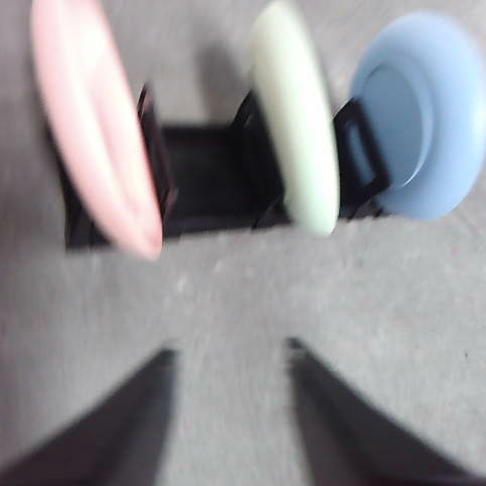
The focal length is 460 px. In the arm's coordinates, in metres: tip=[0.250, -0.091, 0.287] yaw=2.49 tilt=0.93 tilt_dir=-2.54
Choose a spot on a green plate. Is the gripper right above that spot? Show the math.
Green plate: pixel (299, 111)
Going straight down, the gripper lands at: (94, 448)
Error right in the image ≈ 0.086 m
Error up in the image ≈ 0.201 m
Image right, in the arm's axes = (cos(yaw), sin(yaw)) = (cos(2.49), sin(2.49)) = (-0.795, 0.606)
Image up, in the arm's axes = (-sin(yaw), cos(yaw)) = (-0.606, -0.795)
Move = error right × image right + error up × image up = 0.086 × (-0.795, 0.606) + 0.201 × (-0.606, -0.795) = (-0.190, -0.108) m
New position = tip + move = (0.250, -0.091) + (-0.190, -0.108) = (0.060, -0.199) m
Length of the move = √((-0.190)² + (-0.108)²) = 0.219 m
Lined up (within 0.02 m)? 0.219 ≥ 0.02, so no
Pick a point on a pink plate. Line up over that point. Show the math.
Pink plate: pixel (93, 133)
Going straight down, the gripper lands at: (94, 448)
Error right in the image ≈ -0.045 m
Error up in the image ≈ 0.136 m
Image right, in the arm's axes = (cos(yaw), sin(yaw)) = (cos(2.49), sin(2.49)) = (-0.795, 0.606)
Image up, in the arm's axes = (-sin(yaw), cos(yaw)) = (-0.606, -0.795)
Move = error right × image right + error up × image up = -0.045 × (-0.795, 0.606) + 0.136 × (-0.606, -0.795) = (-0.047, -0.135) m
New position = tip + move = (0.250, -0.091) + (-0.047, -0.135) = (0.203, -0.226) m
Length of the move = √((-0.047)² + (-0.135)²) = 0.143 m
Already lined up (within 0.02 m)? 0.143 ≥ 0.02, so no
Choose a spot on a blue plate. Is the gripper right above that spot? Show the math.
Blue plate: pixel (428, 111)
Going straight down, the gripper lands at: (94, 448)
Error right in the image ≈ 0.222 m
Error up in the image ≈ 0.258 m
Image right, in the arm's axes = (cos(yaw), sin(yaw)) = (cos(2.49), sin(2.49)) = (-0.795, 0.606)
Image up, in the arm's axes = (-sin(yaw), cos(yaw)) = (-0.606, -0.795)
Move = error right × image right + error up × image up = 0.222 × (-0.795, 0.606) + 0.258 × (-0.606, -0.795) = (-0.333, -0.071) m
New position = tip + move = (0.250, -0.091) + (-0.333, -0.071) = (-0.083, -0.162) m
Length of the move = √((-0.333)² + (-0.071)²) = 0.340 m
Lined up (within 0.02 m)? 0.340 ≥ 0.02, so no
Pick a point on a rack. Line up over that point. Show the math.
Rack: pixel (207, 187)
Going straight down, the gripper lands at: (94, 448)
Error right in the image ≈ 0.073 m
Error up in the image ≈ 0.241 m
Image right, in the arm's axes = (cos(yaw), sin(yaw)) = (cos(2.49), sin(2.49)) = (-0.795, 0.606)
Image up, in the arm's axes = (-sin(yaw), cos(yaw)) = (-0.606, -0.795)
Move = error right × image right + error up × image up = 0.073 × (-0.795, 0.606) + 0.241 × (-0.606, -0.795) = (-0.204, -0.147) m
New position = tip + move = (0.250, -0.091) + (-0.204, -0.147) = (0.046, -0.238) m
Length of the move = √((-0.204)² + (-0.147)²) = 0.251 m
Already lined up (within 0.02 m)? 0.251 ≥ 0.02, so no
